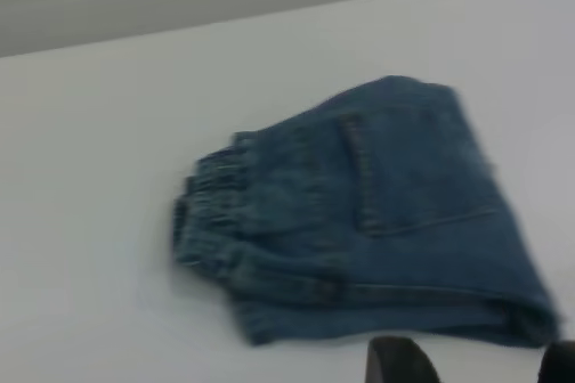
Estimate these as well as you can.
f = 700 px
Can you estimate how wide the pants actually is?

28.4 centimetres

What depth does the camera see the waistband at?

56.1 centimetres

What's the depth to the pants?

55.8 centimetres

